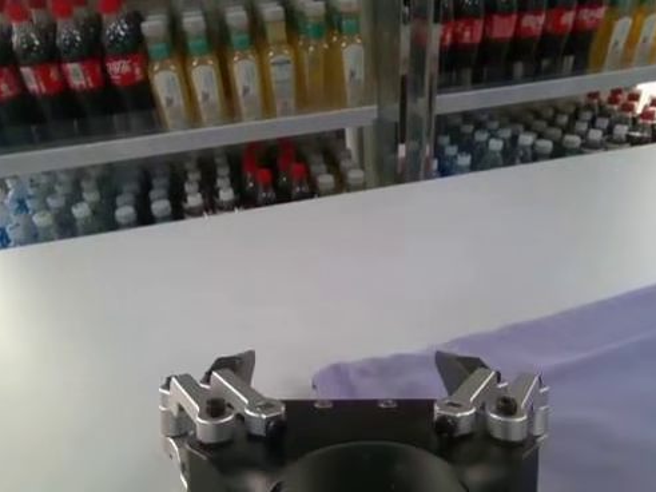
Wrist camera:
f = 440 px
Q1. Report the depth value at the surface at (545, 123). Report lengths in centimetres. A rough figure will do.
A1. 118 centimetres

Q2. what is distance of the surface at (286, 50) to the camera
Report lengths in centimetres. A rough figure will do.
A2. 83 centimetres

Q3. Next, the distance between the surface at (253, 74) and the surface at (286, 50). Report lengths in centimetres. A rough figure will do.
A3. 8 centimetres

Q4. Would you say the surface at (124, 302) sits under 39 centimetres away from the camera? Return a boolean.
A4. true

Q5. Which of the surface at (474, 153) or the surface at (537, 233) is the shorter distance from the camera?
A5. the surface at (537, 233)

